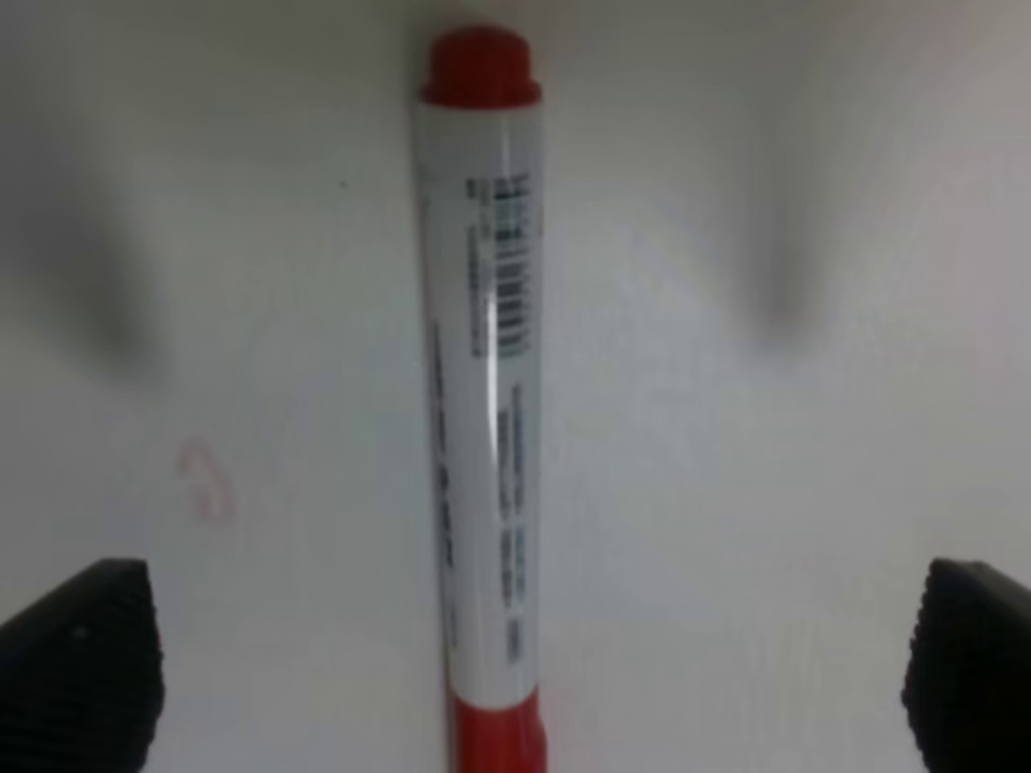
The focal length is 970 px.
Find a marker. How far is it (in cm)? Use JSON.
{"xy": [485, 403], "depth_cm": 13.9}
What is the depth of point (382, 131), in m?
0.126
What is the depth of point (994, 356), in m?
0.145
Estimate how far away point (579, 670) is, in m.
0.170
